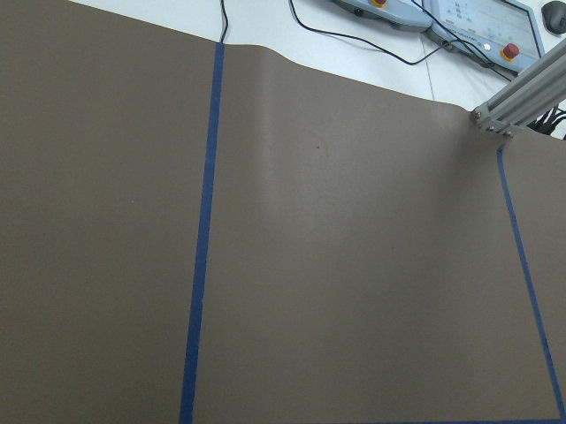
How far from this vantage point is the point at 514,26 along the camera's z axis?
0.89 m

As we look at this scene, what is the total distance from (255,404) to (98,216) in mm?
204

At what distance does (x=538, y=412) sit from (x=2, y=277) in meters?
0.52

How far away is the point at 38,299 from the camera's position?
311mm

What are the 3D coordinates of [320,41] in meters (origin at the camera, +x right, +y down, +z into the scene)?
(0.063, -0.294, 0.700)

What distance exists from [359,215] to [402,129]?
151 mm

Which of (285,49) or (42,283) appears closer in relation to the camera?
(42,283)

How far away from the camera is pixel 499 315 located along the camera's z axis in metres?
0.46

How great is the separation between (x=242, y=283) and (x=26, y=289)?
16.9cm

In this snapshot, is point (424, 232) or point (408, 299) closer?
point (408, 299)

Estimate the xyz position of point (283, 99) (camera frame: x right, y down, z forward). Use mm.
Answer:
(0, -132, 473)

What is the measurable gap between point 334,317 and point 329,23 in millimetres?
551

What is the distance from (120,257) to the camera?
0.34 m

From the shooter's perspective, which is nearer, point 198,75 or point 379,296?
point 379,296

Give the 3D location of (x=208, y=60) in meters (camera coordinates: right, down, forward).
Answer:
(-0.083, -0.171, 0.457)

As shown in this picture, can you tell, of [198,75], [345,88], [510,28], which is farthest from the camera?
[510,28]

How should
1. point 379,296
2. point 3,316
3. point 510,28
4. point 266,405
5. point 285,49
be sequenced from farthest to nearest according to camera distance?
point 510,28
point 285,49
point 379,296
point 266,405
point 3,316

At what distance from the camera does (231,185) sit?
0.41 metres

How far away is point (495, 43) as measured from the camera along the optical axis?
838 millimetres

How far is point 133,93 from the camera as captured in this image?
16.08 inches

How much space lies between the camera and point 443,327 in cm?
42.9

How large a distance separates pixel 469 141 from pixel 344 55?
0.27 metres

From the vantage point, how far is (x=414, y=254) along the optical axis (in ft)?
1.49
